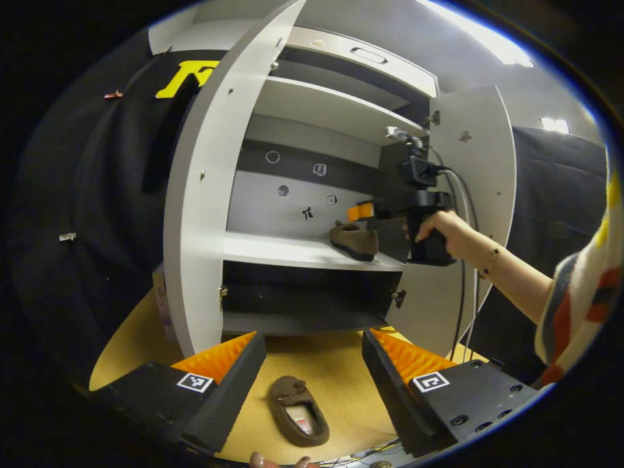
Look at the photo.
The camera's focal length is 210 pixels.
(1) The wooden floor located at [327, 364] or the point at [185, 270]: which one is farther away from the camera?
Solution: the wooden floor located at [327, 364]
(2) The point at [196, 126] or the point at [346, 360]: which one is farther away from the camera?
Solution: the point at [346, 360]
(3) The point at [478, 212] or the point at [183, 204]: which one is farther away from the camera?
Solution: the point at [478, 212]
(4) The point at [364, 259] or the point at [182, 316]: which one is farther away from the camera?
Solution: the point at [364, 259]
